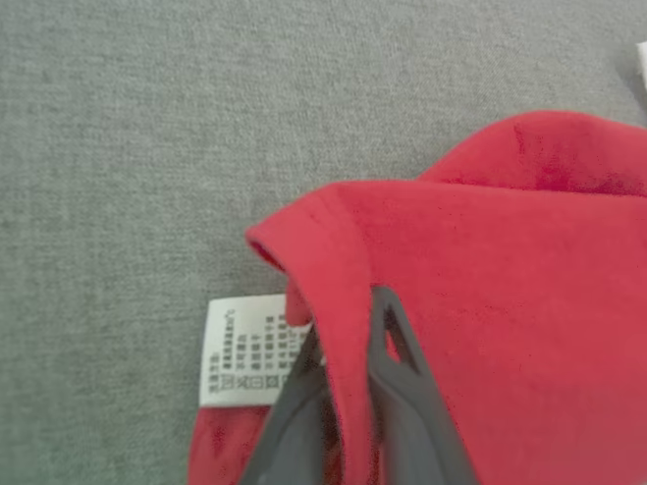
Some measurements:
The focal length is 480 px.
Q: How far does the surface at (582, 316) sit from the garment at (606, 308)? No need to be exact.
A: 11 mm.
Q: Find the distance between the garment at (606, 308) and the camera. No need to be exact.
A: 145 mm.
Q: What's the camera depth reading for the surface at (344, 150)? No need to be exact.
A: 151 mm.
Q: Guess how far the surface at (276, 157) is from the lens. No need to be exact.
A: 142 mm.
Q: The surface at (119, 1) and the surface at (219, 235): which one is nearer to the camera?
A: The surface at (219, 235).
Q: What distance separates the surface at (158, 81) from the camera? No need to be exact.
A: 140 mm.
